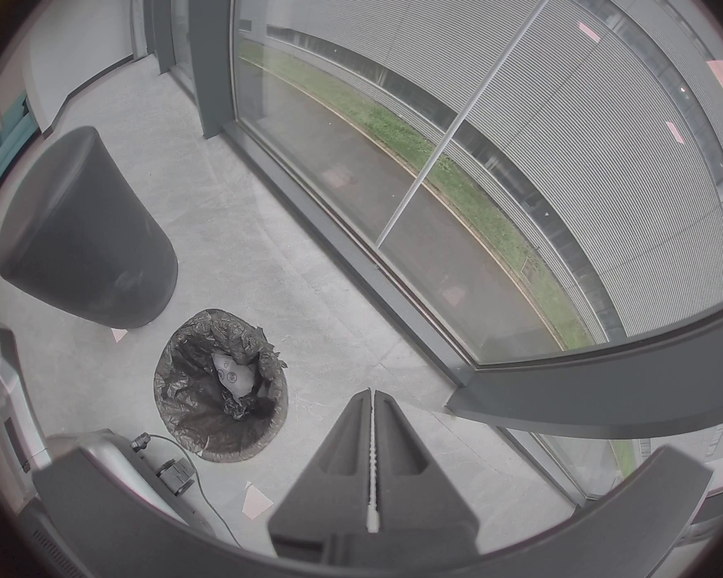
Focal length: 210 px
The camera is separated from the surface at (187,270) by 0.54 metres.
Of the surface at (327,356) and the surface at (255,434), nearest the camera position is the surface at (255,434).
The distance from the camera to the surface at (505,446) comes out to 0.61 metres.
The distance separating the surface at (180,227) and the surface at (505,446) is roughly 1.42 metres.
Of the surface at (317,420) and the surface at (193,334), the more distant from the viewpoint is the surface at (317,420).
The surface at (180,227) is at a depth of 0.57 metres.
